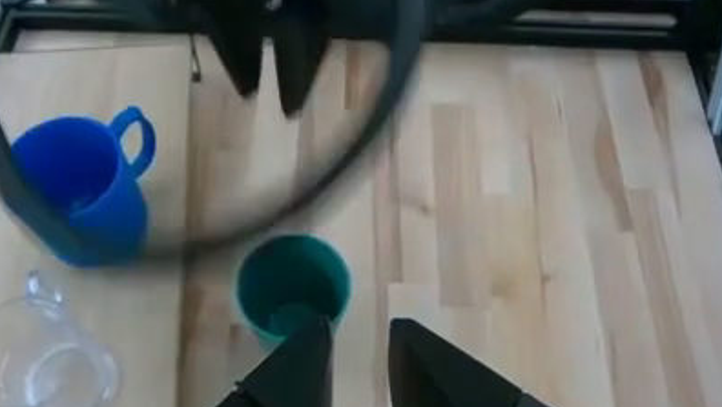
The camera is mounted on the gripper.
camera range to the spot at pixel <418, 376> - 8 cm
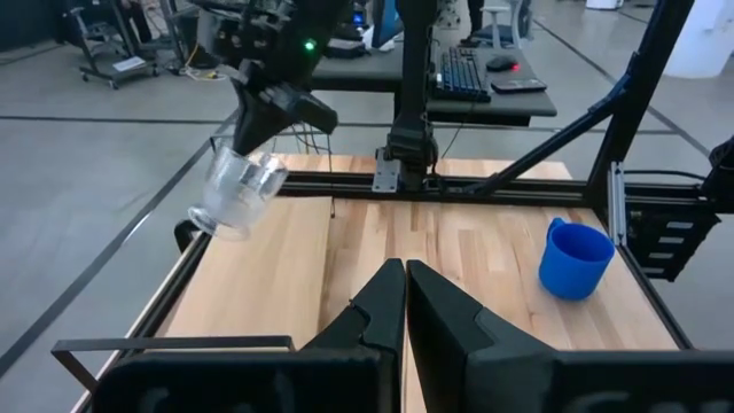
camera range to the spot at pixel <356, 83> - 111 cm
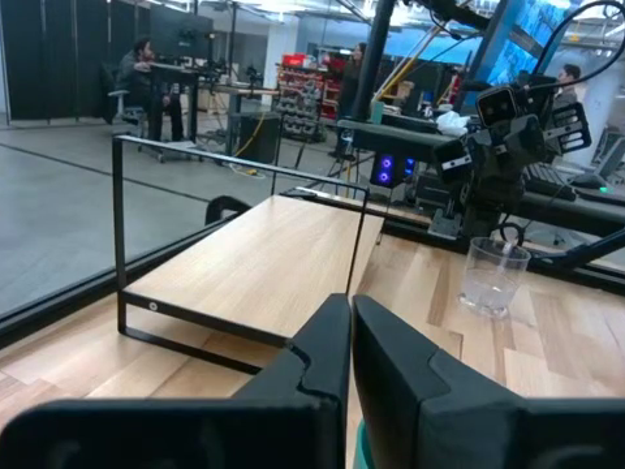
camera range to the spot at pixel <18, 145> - 372 cm
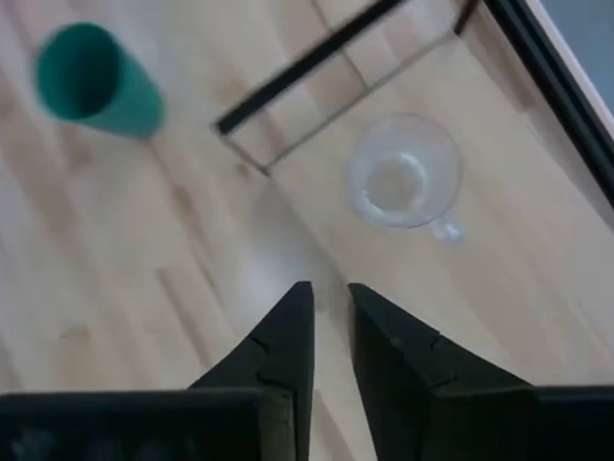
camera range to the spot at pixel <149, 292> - 41 cm
